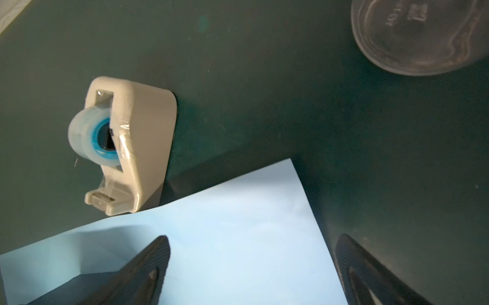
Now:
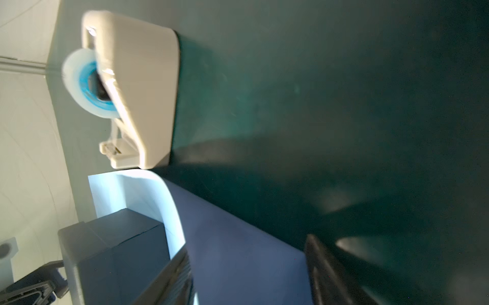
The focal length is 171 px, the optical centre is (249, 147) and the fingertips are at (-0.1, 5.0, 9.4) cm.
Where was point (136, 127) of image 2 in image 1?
[136, 172]
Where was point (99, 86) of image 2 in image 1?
[108, 139]
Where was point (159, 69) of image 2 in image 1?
[162, 123]
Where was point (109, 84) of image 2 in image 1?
[122, 137]
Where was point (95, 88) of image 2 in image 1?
[103, 140]
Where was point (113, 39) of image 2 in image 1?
[132, 102]
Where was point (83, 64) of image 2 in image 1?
[97, 121]
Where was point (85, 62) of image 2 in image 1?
[99, 120]
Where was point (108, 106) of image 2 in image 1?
[111, 155]
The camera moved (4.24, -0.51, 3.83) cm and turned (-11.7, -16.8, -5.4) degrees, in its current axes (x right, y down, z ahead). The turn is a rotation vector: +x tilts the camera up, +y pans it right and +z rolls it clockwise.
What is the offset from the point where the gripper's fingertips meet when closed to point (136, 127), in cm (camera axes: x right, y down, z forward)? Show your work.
In image 1: (136, 172)
Lens distortion: small
Corrected for the turn = (136, 172) rotated by (11.7, 16.8, 5.4) degrees = (198, 129)
Disparity in x = 198 - 136 = 62 px
Pixels from centre = 198 - 249 = -51 px
Depth = (focal length * move right - pixels from centre * move ahead) / disparity = (171 * 4.24 - (-51) * 3.83) / 62 = (725.04 - (-195.33)) / 62 = 920.37 / 62 = 14.8 cm
Right of the camera ~ -9.9 cm
Down from the camera ~ -1.6 cm
From the fingertips = (right, down, depth) - fingertips = (-9.9, -1.6, 14.8) - (-0.1, 5.0, 9.4) = (-9.8, -6.6, 5.4) cm
Between the fingers? no
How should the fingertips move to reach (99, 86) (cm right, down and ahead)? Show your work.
In image 1: (108, 139)
Lens distortion: small
Corrected for the turn = (108, 139) rotated by (11.7, 16.8, 5.4) degrees = (177, 98)
Disparity in x = 177 - 99 = 78 px
Pixels from centre = 177 - 249 = -72 px
Depth = (focal length * move right - pixels from centre * move ahead) / disparity = (171 * 4.24 - (-72) * 3.83) / 78 = (725.04 - (-275.76)) / 78 = 1000.8 / 78 = 12.8 cm
Right of the camera ~ -11.3 cm
Down from the camera ~ -4.2 cm
From the fingertips = (right, down, depth) - fingertips = (-11.3, -4.2, 12.8) - (-0.1, 5.0, 9.4) = (-11.2, -9.2, 3.4) cm
Between the fingers? no
